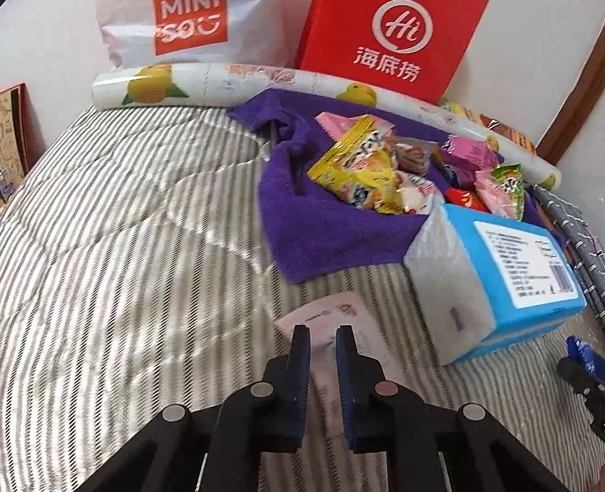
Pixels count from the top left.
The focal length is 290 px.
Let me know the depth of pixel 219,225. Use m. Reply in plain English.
0.191 metres or so.
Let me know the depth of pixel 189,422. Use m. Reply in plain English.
0.061 metres or so.
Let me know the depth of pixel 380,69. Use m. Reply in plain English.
0.337 metres or so.
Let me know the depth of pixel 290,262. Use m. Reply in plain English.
0.168 metres or so.
